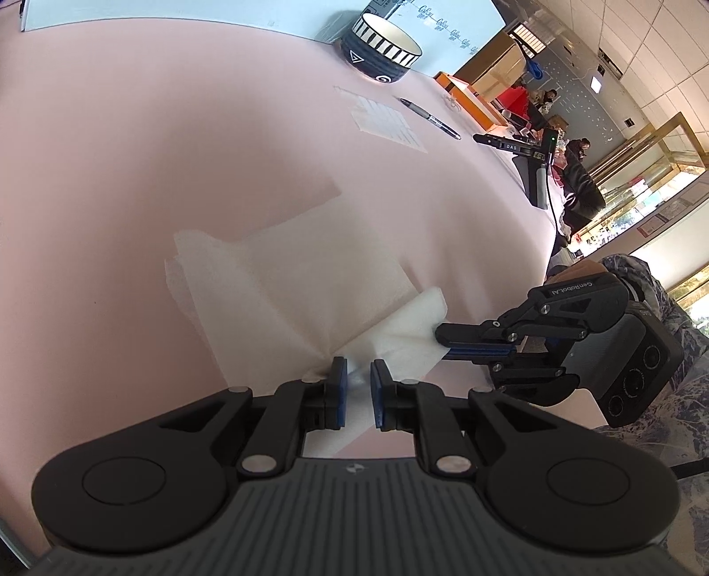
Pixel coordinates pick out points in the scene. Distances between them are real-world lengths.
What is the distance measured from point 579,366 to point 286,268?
23.3 centimetres

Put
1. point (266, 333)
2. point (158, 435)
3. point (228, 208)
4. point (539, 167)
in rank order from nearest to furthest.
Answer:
point (158, 435), point (266, 333), point (228, 208), point (539, 167)

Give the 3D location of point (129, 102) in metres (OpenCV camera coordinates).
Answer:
(-0.160, -0.132, 0.166)

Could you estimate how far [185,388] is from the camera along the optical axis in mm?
123

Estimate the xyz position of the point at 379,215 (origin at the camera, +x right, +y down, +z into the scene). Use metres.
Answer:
(0.020, -0.060, 0.265)

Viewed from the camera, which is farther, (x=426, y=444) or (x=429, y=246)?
(x=429, y=246)

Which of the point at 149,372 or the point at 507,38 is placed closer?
the point at 149,372

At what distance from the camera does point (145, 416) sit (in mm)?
107

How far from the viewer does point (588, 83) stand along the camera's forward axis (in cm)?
349.5

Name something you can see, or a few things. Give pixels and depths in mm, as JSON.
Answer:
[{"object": "bag", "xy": [284, 284], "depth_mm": 180}]

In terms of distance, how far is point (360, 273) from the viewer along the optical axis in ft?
0.716

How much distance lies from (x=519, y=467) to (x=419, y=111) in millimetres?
529

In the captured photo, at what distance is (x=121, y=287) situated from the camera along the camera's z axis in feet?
0.405

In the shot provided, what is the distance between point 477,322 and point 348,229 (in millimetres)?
141

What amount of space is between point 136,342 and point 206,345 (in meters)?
0.033

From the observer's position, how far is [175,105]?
0.625 ft

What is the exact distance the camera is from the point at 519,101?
139.1cm

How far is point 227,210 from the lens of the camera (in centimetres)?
17.9
